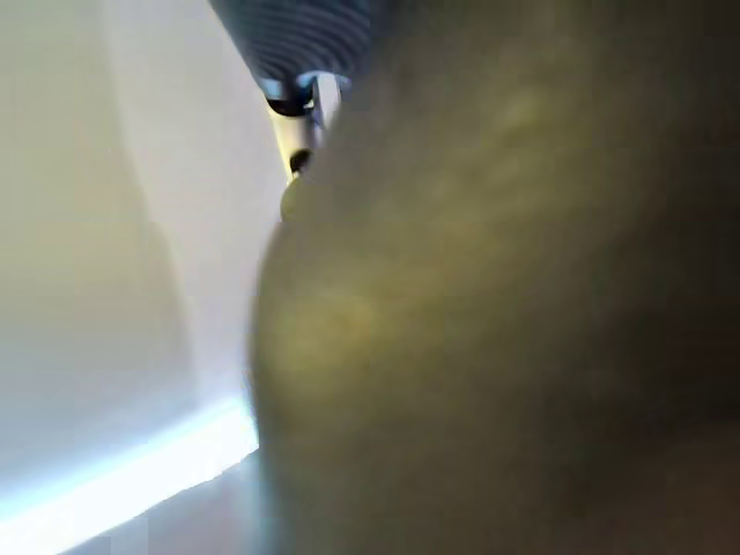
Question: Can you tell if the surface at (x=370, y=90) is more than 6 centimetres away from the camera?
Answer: yep

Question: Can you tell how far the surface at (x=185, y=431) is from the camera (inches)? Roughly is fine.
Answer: 22 inches

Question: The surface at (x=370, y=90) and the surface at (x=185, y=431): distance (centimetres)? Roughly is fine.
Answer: 63 centimetres

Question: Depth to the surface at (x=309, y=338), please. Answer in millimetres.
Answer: 111 millimetres

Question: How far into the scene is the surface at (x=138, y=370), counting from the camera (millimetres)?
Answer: 528 millimetres

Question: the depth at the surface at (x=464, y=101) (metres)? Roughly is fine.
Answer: 0.08 metres

